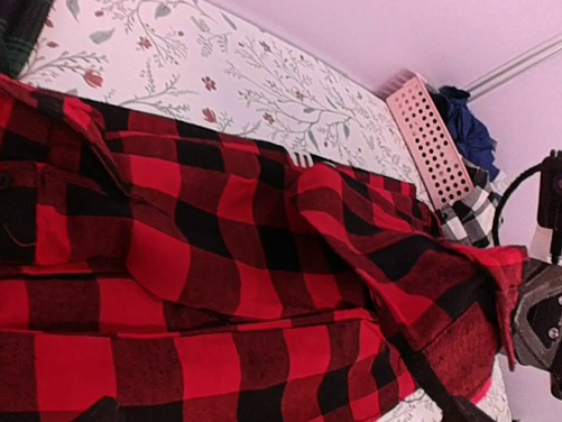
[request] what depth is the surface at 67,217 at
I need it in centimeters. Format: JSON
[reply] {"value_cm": 17.4}
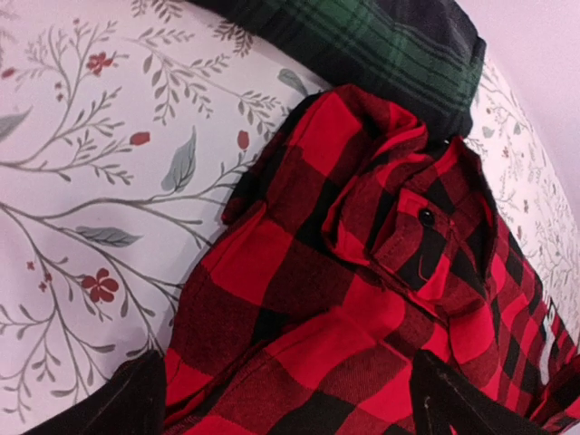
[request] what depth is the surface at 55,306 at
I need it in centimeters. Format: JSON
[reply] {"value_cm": 10.5}
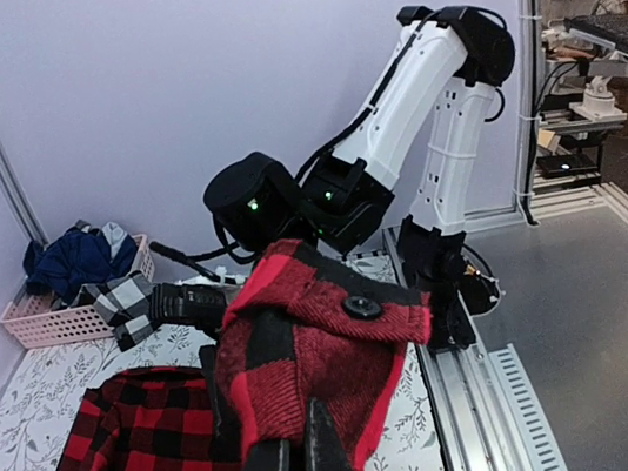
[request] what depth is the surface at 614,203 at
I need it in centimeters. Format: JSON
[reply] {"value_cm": 70.2}
